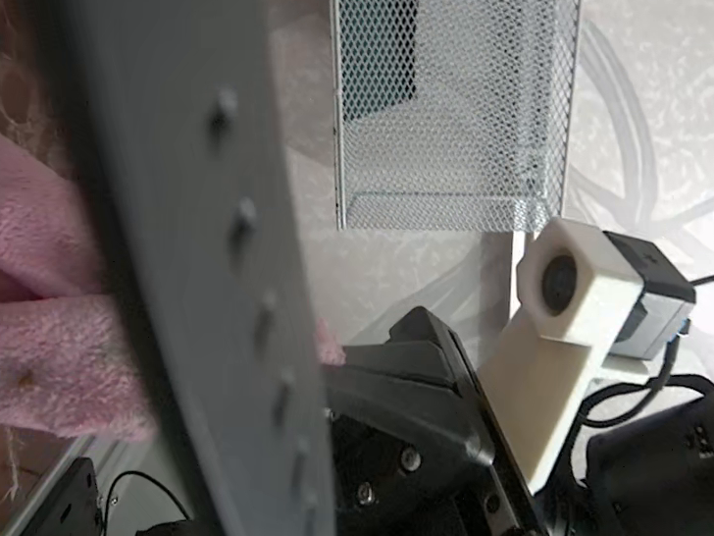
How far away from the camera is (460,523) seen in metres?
0.234

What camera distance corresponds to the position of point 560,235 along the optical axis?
22.2 centimetres

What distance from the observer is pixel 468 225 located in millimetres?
597

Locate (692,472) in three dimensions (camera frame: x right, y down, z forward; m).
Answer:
(0.129, 0.073, 0.261)

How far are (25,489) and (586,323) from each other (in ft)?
1.295

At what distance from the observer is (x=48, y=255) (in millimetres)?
199

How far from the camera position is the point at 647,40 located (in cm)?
57.4

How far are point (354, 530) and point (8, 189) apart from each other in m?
0.158

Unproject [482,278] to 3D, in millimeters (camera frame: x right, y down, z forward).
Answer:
(124, 8, 668)

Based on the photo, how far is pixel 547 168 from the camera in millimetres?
559

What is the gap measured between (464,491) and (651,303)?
0.288ft

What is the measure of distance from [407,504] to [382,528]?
0.045ft

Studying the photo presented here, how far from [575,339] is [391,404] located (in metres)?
0.062

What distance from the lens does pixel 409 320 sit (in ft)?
0.915

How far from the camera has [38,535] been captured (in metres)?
0.447

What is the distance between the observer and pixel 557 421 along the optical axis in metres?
0.230

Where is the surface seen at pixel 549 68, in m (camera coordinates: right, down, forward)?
(0.156, -0.153, 0.534)
